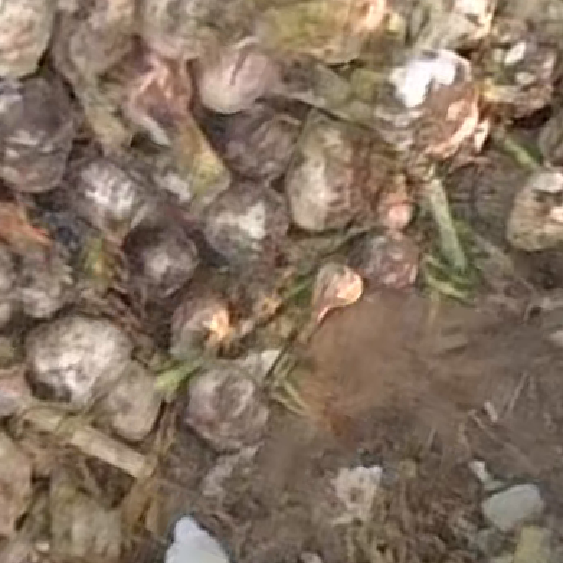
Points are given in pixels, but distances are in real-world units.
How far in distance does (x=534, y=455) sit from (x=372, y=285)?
5.63 inches

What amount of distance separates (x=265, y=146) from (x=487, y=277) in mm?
165

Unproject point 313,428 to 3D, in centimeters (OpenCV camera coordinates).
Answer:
(1.9, 9.0, 50.8)

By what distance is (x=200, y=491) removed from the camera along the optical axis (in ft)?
1.576

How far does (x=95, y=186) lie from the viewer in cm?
43.0

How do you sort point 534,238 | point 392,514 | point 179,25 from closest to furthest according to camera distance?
1. point 179,25
2. point 392,514
3. point 534,238

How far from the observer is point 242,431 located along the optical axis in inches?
18.13

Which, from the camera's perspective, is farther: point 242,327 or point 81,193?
point 242,327

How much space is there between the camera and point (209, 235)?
517 mm

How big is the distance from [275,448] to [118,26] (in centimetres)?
25.4

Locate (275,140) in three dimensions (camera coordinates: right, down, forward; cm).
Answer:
(-0.4, -8.4, 50.5)

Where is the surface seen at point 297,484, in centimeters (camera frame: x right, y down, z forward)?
(0.9, 12.1, 49.5)

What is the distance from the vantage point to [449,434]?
500mm

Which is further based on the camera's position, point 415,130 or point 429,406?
point 429,406

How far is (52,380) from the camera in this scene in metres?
0.426

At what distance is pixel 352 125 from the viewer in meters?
0.521

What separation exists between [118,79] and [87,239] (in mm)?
88

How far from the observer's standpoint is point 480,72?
1.708ft

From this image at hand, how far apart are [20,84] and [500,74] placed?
291 mm

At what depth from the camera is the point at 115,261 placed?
42.3 centimetres

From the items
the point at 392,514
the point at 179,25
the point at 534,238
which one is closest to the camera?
the point at 179,25

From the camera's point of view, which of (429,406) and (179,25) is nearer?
(179,25)

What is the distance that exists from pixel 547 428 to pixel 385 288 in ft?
0.428
